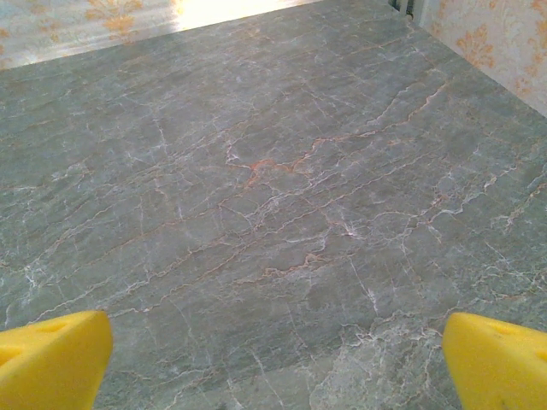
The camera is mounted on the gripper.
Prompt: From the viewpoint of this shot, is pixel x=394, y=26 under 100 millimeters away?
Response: No

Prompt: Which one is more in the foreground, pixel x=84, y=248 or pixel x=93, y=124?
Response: Pixel x=84, y=248

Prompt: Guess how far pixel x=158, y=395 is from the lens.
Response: ~146 millimeters

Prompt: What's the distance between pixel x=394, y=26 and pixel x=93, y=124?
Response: ~313 millimeters

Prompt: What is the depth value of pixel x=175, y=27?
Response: ~393 millimeters

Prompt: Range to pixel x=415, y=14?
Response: ~412 millimeters

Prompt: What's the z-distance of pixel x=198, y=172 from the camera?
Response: ~235 millimeters

